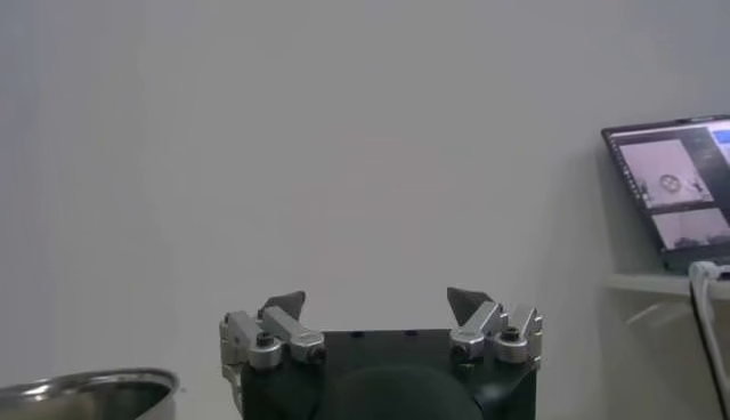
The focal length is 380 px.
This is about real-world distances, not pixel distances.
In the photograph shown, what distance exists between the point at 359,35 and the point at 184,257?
0.480 m

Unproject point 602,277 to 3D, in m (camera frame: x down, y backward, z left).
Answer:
(0.106, -0.643, -0.406)

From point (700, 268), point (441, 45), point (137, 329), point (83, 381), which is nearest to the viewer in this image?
point (83, 381)

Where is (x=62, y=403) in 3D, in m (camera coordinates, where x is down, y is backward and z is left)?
(0.184, -0.367, 0.301)

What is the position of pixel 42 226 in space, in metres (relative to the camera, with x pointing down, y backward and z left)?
(0.016, -0.606, 0.530)

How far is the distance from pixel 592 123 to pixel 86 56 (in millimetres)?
894

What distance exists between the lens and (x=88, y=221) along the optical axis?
0.610 meters

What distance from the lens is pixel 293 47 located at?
651 mm

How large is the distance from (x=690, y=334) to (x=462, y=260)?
0.353 meters

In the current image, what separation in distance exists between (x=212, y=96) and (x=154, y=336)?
1.330 feet

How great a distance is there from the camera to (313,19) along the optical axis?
657 mm

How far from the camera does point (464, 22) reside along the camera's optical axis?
66.8 centimetres

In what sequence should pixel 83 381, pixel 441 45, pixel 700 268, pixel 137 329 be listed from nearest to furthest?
pixel 83 381 → pixel 700 268 → pixel 137 329 → pixel 441 45

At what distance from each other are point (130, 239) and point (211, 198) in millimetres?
146

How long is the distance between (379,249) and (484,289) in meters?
0.189

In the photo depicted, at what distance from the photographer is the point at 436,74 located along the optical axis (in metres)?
0.658

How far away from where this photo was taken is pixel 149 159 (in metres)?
0.625

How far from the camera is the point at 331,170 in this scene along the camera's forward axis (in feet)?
2.082

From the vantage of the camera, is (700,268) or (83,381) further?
(700,268)

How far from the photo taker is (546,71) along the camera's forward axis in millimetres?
671

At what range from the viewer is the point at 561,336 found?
2.063 ft

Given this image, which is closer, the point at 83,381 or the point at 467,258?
the point at 83,381
